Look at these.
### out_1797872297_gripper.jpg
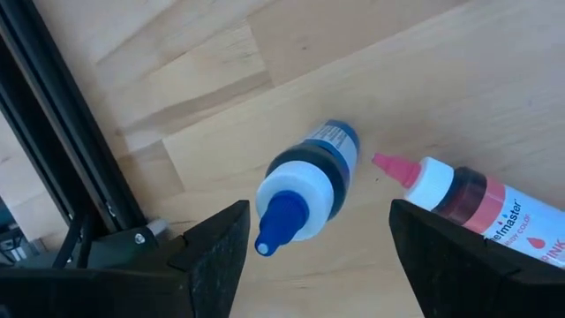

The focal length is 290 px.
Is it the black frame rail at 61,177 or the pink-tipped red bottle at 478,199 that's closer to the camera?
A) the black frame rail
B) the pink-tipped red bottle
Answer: B
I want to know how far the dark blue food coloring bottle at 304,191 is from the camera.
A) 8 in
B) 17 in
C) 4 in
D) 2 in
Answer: C
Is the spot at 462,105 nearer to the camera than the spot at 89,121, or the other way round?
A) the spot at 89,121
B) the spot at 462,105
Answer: B
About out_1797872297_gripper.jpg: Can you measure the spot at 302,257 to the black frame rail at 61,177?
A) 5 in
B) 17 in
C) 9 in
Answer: C
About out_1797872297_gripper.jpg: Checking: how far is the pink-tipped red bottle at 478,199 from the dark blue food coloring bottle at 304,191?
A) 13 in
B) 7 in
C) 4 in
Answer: C
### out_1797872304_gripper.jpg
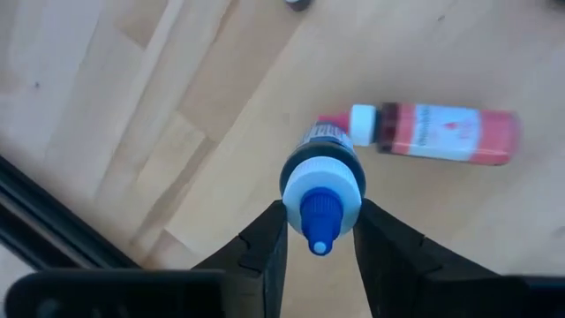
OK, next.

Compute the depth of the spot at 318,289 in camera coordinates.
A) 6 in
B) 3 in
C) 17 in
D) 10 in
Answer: D
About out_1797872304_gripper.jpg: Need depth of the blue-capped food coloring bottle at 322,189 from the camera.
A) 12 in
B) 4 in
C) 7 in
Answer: B
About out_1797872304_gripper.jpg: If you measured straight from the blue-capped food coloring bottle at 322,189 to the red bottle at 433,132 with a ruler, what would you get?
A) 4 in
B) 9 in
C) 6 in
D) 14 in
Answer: A
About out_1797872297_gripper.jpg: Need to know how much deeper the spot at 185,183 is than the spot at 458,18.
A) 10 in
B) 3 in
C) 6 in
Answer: B
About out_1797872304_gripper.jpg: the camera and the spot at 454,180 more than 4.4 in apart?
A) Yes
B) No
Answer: A
